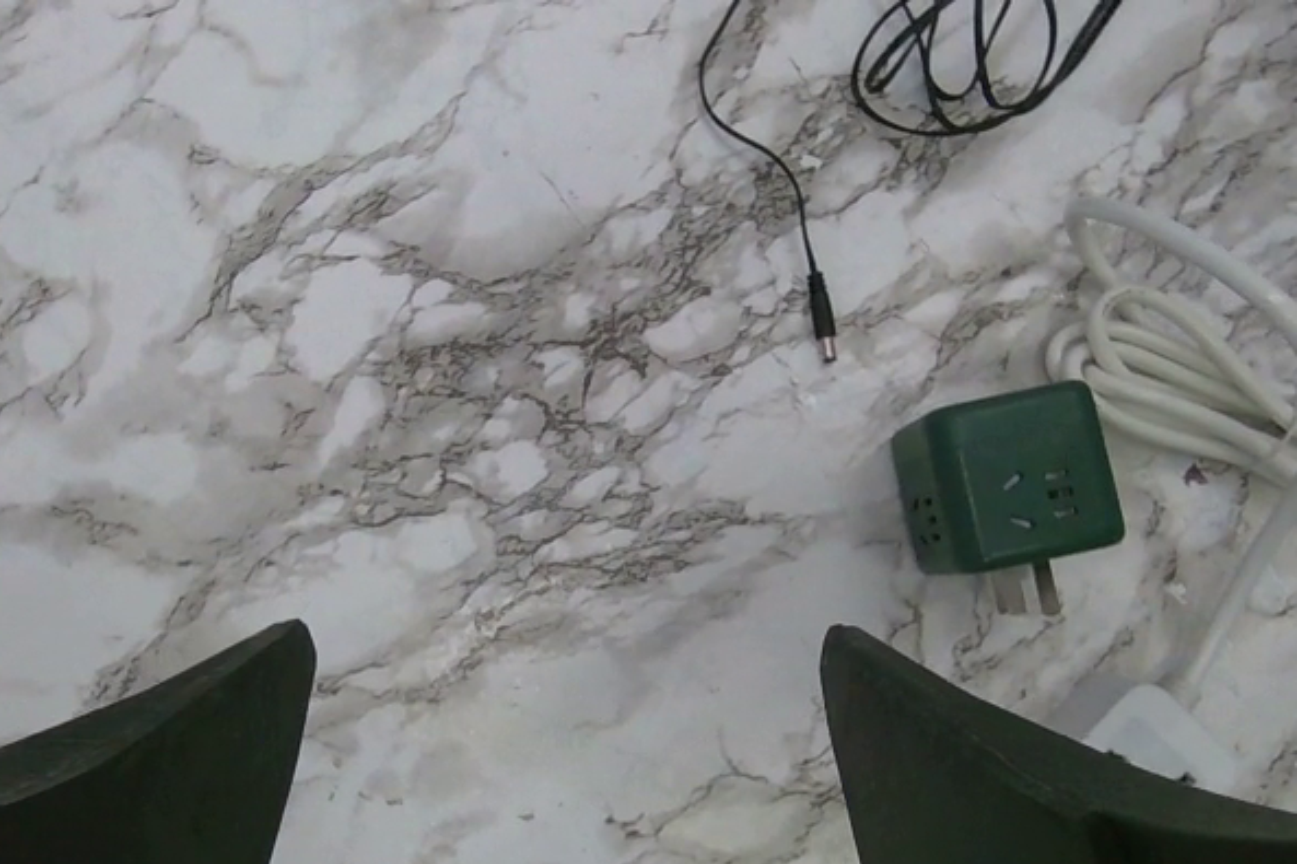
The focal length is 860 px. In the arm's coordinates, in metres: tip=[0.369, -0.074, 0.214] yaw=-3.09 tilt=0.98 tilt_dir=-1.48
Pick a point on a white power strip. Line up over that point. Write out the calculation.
White power strip: pixel (1149, 731)
Where the gripper would land: (618, 632)
Error right in the picture ~ 0.191 m
Error up in the picture ~ -0.035 m
Picture right, in the arm's axes = (cos(yaw), sin(yaw)) = (cos(-3.09), sin(-3.09)) = (-0.999, -0.052)
Picture up, in the arm's axes = (-sin(yaw), cos(yaw)) = (0.052, -0.999)
Move = error right * picture right + error up * picture up = 0.191 * (-0.999, -0.052) + (-0.035) * (0.052, -0.999) = (-0.193, 0.025) m
New position = tip + move = (0.369, -0.074) + (-0.193, 0.025) = (0.176, -0.049) m
Distance to move = sqrt((-0.193)**2 + 0.025**2) = 0.195 m
Lined up already (within 0.02 m)? 0.195 >= 0.02, so no
